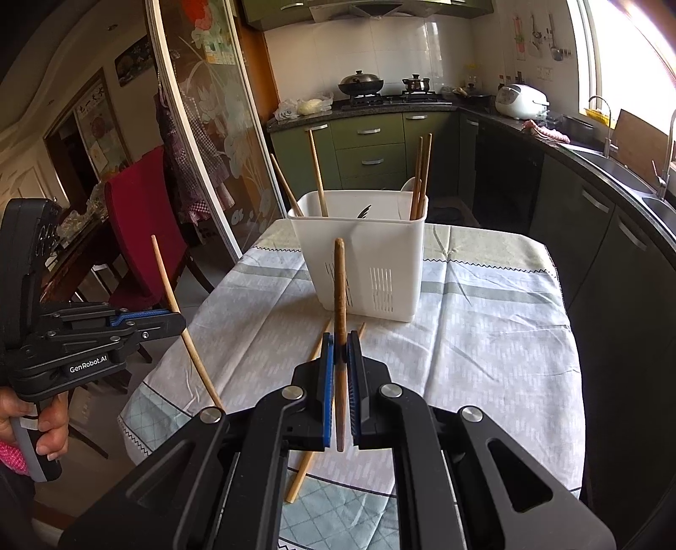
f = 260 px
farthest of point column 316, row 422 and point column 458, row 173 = point column 458, row 173
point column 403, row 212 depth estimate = 27.1 cm
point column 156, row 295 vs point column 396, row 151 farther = point column 396, row 151
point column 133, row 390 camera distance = 108.8 cm
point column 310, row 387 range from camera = 8.8 cm
